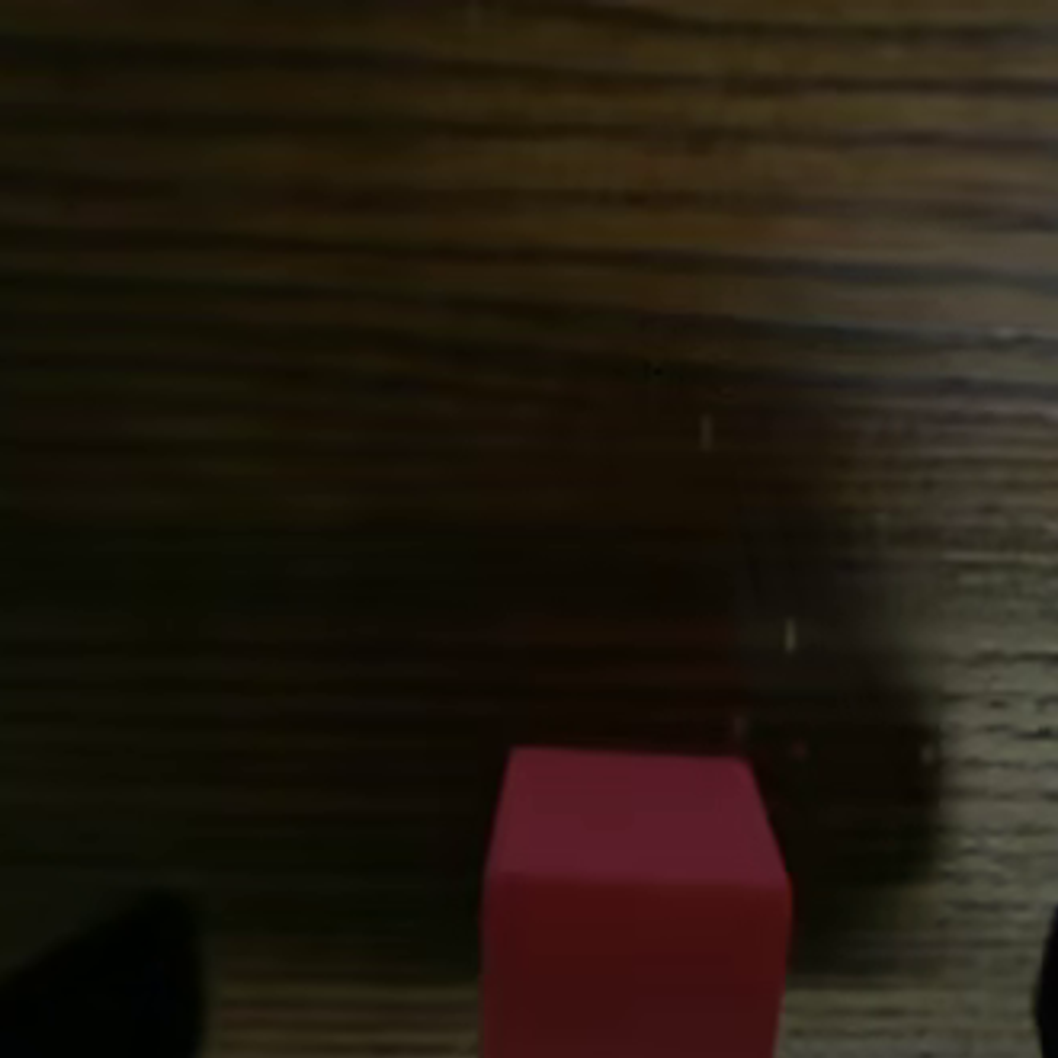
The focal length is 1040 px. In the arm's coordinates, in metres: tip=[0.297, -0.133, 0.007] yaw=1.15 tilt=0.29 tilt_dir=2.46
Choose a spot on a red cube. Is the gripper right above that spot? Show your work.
Red cube: at (636, 899)
Where the gripper would land: (611, 964)
Offset right in the picture ≈ 0.002 m
Offset up in the picture ≈ 0.010 m
Picture right, in the arm's axes = (cos(yaw), sin(yaw)) = (cos(1.15), sin(1.15)) = (0.408, 0.913)
Picture up, in the arm's axes = (-sin(yaw), cos(yaw)) = (-0.913, 0.408)
Move = offset right × picture right + offset up × picture up = 0.002 × (0.408, 0.913) + 0.010 × (-0.913, 0.408) = (-0.008, 0.006) m
Target = tip + move = (0.297, -0.133) + (-0.008, 0.006) = (0.289, -0.127) m
Length of the move = √((-0.008)² + 0.006²) = 0.010 m
Lined up (within 0.02 m)? 0.010 < 0.02, so yes
